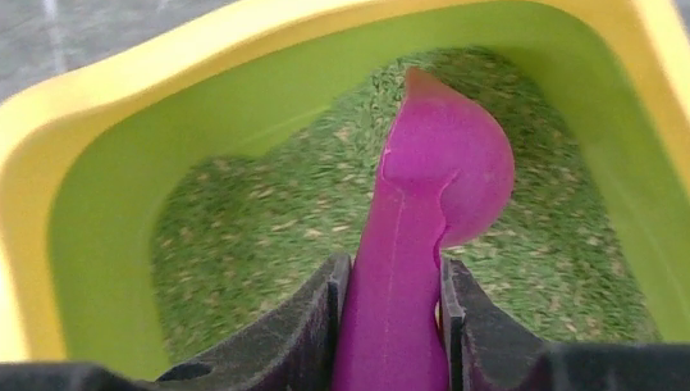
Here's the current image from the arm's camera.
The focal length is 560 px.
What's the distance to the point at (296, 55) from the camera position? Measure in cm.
About 25.9 cm.
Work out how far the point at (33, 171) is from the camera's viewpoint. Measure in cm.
About 17.7 cm.
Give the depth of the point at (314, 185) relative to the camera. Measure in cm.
About 29.5 cm.
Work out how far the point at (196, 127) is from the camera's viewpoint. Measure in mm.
About 286 mm.
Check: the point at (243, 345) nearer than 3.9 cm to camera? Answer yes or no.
No.
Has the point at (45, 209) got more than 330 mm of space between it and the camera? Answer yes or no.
No.
